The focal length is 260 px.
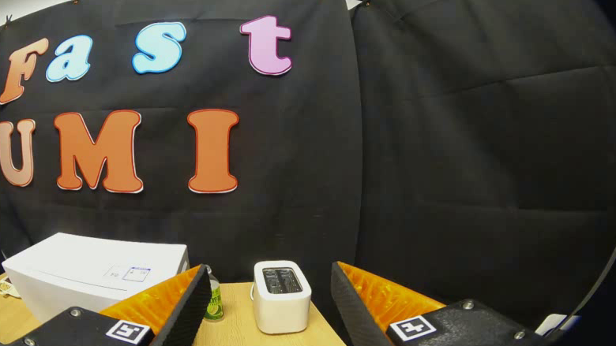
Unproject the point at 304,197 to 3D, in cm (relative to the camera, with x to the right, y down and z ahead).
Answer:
(-1.1, 9.9, 89.2)

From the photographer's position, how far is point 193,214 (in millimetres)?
770

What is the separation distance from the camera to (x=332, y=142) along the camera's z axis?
904 mm

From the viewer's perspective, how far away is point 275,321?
51.4 centimetres

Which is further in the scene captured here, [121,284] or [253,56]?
[253,56]

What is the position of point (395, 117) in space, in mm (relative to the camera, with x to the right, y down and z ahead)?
(325, -220, 864)

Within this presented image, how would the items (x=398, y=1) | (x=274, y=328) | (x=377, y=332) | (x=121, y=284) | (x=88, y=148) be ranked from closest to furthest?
1. (x=377, y=332)
2. (x=121, y=284)
3. (x=274, y=328)
4. (x=88, y=148)
5. (x=398, y=1)

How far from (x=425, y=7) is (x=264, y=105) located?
732 mm

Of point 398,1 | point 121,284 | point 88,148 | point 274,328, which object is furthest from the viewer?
point 398,1

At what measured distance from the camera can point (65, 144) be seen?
560 mm

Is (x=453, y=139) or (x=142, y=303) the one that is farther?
(x=453, y=139)

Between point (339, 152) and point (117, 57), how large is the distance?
913 millimetres

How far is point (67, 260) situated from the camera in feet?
1.155

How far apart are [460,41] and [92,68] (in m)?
1.250

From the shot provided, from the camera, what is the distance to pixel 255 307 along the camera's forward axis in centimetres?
57.1

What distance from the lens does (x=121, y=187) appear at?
663mm

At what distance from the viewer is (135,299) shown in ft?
0.294

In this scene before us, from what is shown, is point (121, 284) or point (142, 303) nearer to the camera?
point (142, 303)

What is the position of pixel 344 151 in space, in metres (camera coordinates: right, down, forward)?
(0.137, -0.087, 0.920)

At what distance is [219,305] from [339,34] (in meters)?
1.158

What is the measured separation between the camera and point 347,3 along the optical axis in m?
0.941

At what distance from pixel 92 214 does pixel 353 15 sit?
1432 mm

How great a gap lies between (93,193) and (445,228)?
1164 millimetres
